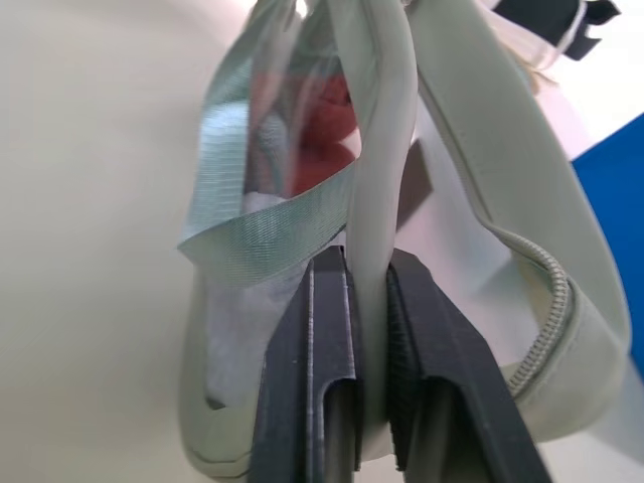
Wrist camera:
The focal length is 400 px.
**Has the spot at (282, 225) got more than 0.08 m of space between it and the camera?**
yes

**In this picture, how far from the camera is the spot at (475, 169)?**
12.2 cm

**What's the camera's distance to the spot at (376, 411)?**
6.8 cm

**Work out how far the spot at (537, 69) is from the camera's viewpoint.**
62.9 cm

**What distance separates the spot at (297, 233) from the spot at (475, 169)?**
5.8 cm

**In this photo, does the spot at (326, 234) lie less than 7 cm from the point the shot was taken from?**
no

